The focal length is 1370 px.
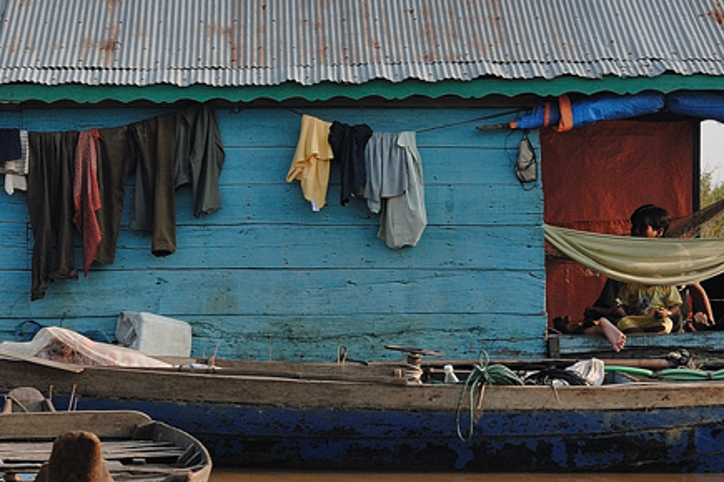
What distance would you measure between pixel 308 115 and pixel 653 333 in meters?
3.12

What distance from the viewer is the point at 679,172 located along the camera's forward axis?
1307 centimetres

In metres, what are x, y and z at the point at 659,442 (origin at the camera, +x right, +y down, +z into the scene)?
(1.94, 1.33, 9.43)

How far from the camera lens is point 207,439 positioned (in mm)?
9034

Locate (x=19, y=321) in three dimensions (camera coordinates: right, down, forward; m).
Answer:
(-2.63, 0.63, 10.36)

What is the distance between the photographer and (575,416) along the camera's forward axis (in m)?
9.23

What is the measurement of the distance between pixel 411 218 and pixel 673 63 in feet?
7.44

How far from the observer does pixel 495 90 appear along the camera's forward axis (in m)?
10.5

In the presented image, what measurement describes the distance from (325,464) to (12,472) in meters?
3.05

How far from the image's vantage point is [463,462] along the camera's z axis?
30.7 ft

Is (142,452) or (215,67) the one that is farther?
(215,67)

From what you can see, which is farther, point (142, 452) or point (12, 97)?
point (12, 97)

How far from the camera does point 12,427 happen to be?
7675 mm

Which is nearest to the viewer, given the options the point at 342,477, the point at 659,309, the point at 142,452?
the point at 142,452

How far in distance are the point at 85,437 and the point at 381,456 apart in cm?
387

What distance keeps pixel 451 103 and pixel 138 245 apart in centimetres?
263

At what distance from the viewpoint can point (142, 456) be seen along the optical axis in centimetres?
732

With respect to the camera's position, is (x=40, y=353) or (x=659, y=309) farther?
(x=659, y=309)

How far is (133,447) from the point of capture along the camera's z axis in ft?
24.8

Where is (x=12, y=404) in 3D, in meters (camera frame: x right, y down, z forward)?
(-2.21, 1.05, 8.55)

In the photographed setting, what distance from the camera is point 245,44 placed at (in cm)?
1080

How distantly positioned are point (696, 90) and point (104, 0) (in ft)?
15.7

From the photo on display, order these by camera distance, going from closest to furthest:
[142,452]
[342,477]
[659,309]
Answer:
[142,452] → [342,477] → [659,309]
